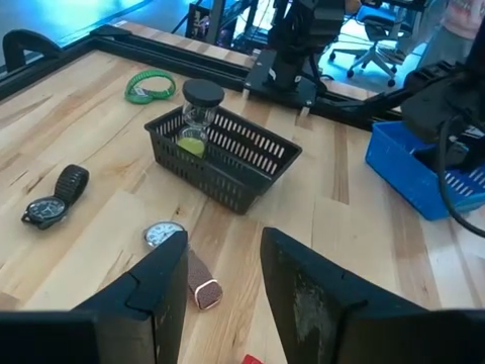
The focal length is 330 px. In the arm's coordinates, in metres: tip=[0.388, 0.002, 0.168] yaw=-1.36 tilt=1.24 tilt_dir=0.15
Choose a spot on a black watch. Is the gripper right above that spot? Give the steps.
Black watch: pixel (46, 210)
Going straight down, the gripper lands: below the picture
Gap right in the picture ≈ -0.131 m
Gap up in the picture ≈ 0.151 m
Picture right, in the arm's axes = (cos(yaw), sin(yaw)) = (cos(-1.36), sin(-1.36)) = (0.209, -0.978)
Picture up, in the arm's axes = (-sin(yaw), cos(yaw)) = (0.978, 0.209)
Move = gap right × picture right + gap up × picture up = -0.131 × (0.209, -0.978) + 0.151 × (0.978, 0.209) = (0.120, 0.160) m
Target = tip + move = (0.388, 0.002) + (0.120, 0.160) = (0.508, 0.162) m
Distance to move = √(0.120² + 0.160²) = 0.200 m
Lined up (within 0.02 m)? 0.200 ≥ 0.02, so no
